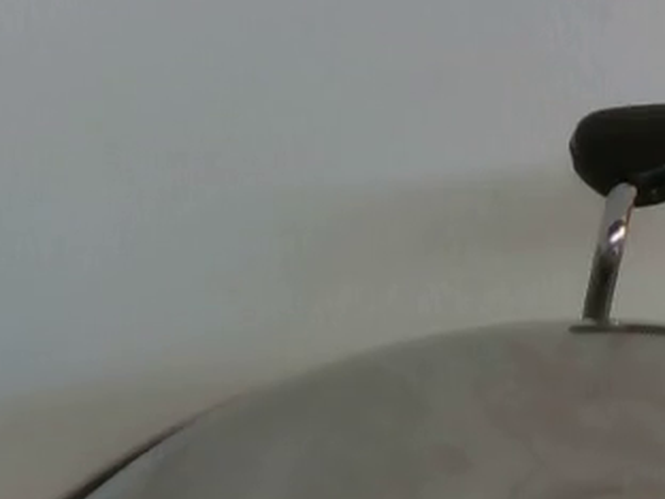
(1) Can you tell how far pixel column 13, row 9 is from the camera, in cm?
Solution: Its depth is about 29.3 centimetres.
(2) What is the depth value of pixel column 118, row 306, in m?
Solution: 0.358 metres from the camera.
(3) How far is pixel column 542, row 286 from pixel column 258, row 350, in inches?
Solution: The distance is about 3.4 inches.
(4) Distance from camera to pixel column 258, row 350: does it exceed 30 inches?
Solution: No.
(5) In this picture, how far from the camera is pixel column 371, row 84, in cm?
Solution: 32.7 centimetres, roughly.
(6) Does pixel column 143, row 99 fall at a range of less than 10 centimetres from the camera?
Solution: No.
